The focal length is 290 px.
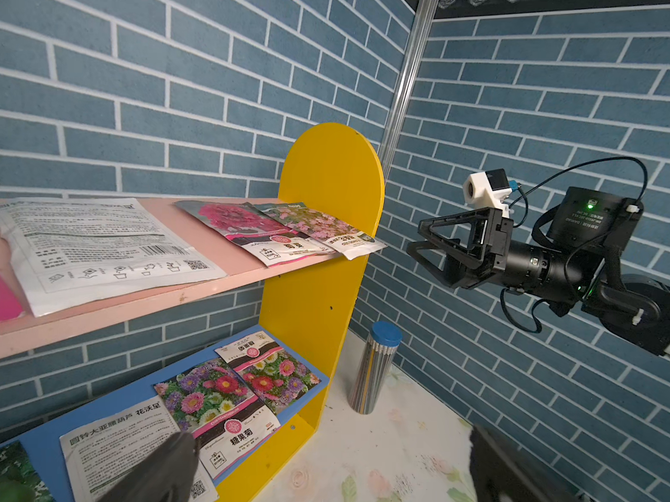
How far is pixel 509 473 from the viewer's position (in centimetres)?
7.3

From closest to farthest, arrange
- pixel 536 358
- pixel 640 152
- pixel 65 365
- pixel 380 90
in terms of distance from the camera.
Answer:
pixel 65 365 → pixel 640 152 → pixel 536 358 → pixel 380 90

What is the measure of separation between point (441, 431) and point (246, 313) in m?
0.544

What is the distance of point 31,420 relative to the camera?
44.2cm

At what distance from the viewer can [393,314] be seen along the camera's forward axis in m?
0.898

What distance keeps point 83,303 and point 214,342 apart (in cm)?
56.1

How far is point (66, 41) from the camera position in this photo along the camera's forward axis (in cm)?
34.9

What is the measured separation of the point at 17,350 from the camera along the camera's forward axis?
135 millimetres

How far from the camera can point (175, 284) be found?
200 millimetres

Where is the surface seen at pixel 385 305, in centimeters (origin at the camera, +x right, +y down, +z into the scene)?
(15.8, 16.7, 91.3)

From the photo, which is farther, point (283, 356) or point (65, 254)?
point (283, 356)

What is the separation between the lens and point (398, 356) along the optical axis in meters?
0.899

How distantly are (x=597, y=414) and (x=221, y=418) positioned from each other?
0.752 m

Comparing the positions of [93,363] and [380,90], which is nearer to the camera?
[93,363]

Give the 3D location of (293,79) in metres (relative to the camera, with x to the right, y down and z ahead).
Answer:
(-0.080, -0.306, 0.575)

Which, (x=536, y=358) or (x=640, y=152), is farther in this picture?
(x=536, y=358)

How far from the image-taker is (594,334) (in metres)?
0.593

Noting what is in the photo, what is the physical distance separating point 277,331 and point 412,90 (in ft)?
2.220

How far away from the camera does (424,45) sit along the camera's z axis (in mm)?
767

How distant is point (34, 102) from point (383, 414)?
2.548 ft

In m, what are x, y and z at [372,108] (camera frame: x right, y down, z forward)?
(0.094, -0.339, 0.765)

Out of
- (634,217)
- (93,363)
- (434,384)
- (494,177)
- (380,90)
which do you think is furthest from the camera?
(434,384)

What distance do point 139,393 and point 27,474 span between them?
12.5cm
